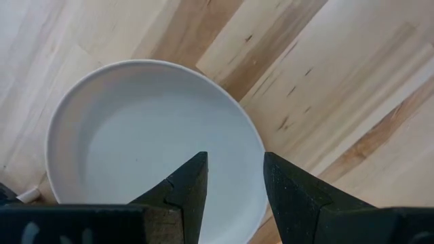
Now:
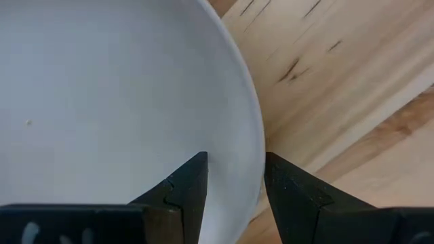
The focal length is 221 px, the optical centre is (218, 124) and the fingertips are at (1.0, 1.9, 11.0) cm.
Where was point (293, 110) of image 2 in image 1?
[287, 148]
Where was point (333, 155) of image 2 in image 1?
[317, 173]
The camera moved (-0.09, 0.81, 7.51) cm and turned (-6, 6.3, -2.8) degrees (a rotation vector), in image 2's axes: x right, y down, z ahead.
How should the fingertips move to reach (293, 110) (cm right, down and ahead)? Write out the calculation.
Same point in image 1: (287, 148)
Lens distortion: small
Corrected for the turn = (287, 148) rotated by (6, -6.3, 2.8) degrees = (260, 127)
Shift in x = 260 - 293 = -33 px
Pixels from centre = 260 - 218 = 42 px
Depth = (focal length * move right - pixels from centre * move ahead) / shift = (221 * (-0.09) - 42 * 7.51) / (-33) = (-19.89 - 315.42) / (-33) = -335.31 / (-33) = 10.2 cm
Right of the camera = (x - centre x) * depth / focal length = (293 - 218) * 10.2 / 221 = 3.5 cm
Down from the camera = (y - centre y) * depth / focal length = (110 - 124) * 10.2 / 221 = -0.6 cm
From the fingertips = (right, down, depth) - fingertips = (3.5, -0.6, 10.2) - (1.0, 1.9, 11.0) = (2.5, -2.5, -0.8) cm
Between the fingers? no
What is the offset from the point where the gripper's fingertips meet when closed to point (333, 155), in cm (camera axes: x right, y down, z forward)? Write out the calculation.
Same point in image 1: (317, 173)
Lens distortion: small
Corrected for the turn = (317, 173) rotated by (6, -6.3, 2.8) degrees = (286, 152)
Shift in x = 286 - 333 = -47 px
Pixels from centre = 286 - 218 = 68 px
Depth = (focal length * move right - pixels from centre * move ahead) / shift = (221 * (-0.09) - 68 * 7.51) / (-47) = (-19.89 - 510.68) / (-47) = -530.57 / (-47) = 11.3 cm
Right of the camera = (x - centre x) * depth / focal length = (333 - 218) * 11.3 / 221 = 5.9 cm
Down from the camera = (y - centre y) * depth / focal length = (155 - 124) * 11.3 / 221 = 1.6 cm
From the fingertips = (right, down, depth) - fingertips = (5.9, 1.6, 11.3) - (1.0, 1.9, 11.0) = (4.9, -0.3, 0.3) cm
Between the fingers? maybe
